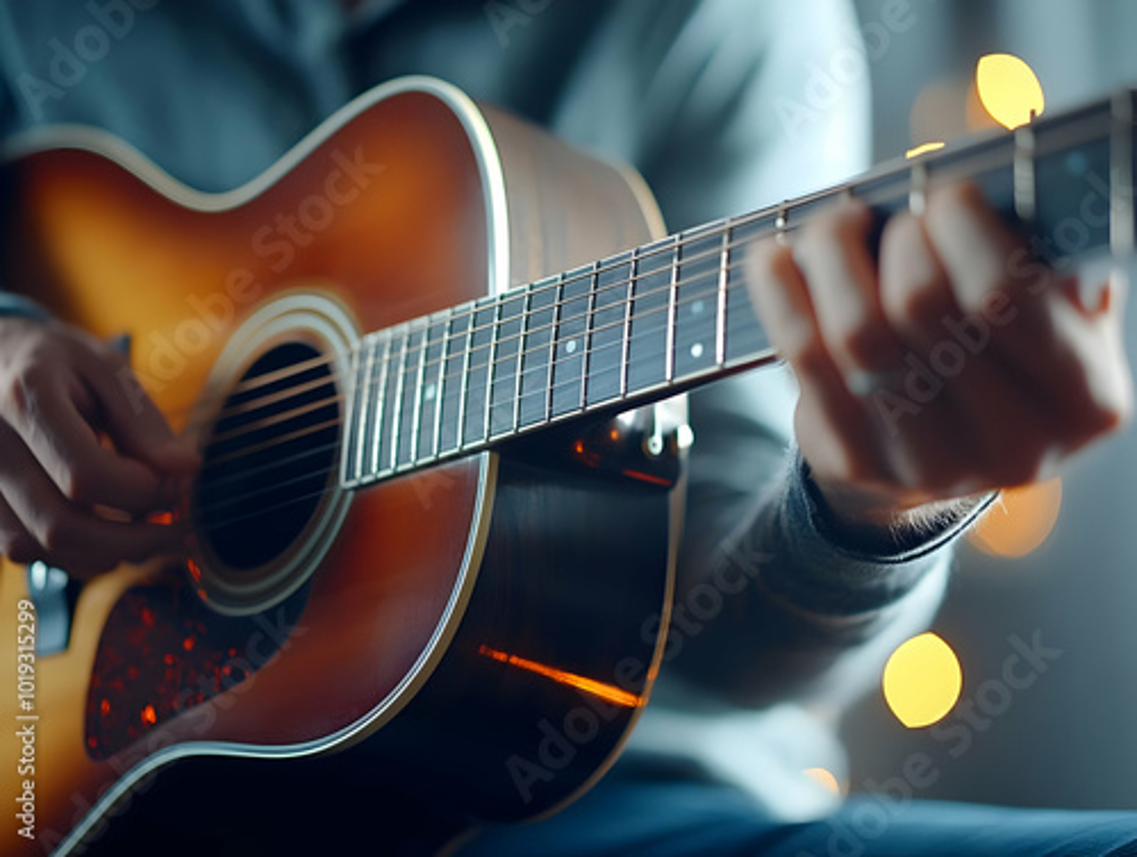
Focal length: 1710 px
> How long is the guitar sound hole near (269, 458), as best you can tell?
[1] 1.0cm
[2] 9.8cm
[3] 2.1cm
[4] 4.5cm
2
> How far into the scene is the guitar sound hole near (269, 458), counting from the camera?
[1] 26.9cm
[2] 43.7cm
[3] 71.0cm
3
